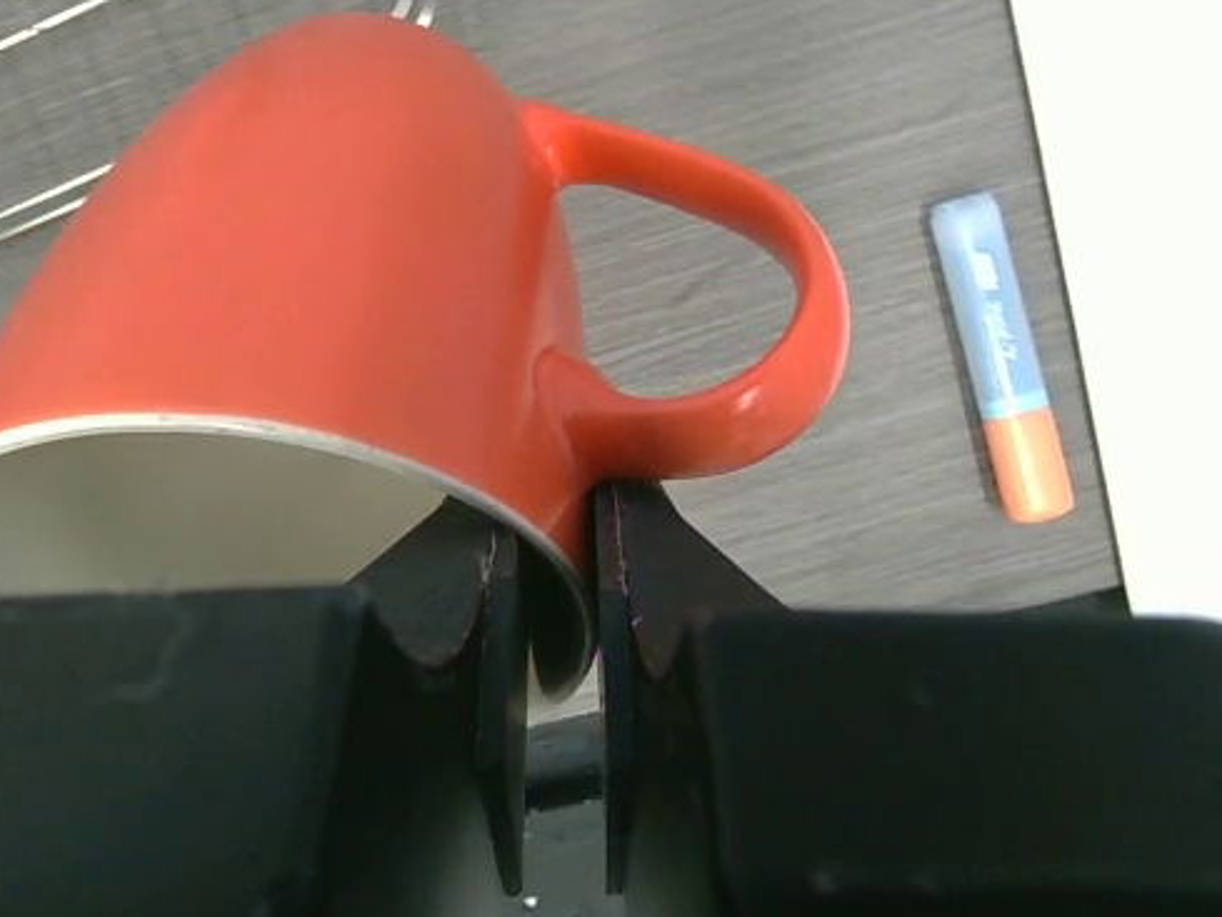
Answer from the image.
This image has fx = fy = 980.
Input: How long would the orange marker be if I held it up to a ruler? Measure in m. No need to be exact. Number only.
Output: 0.12
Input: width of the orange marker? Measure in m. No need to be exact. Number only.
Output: 0.02
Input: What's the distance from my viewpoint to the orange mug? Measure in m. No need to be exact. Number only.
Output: 0.10
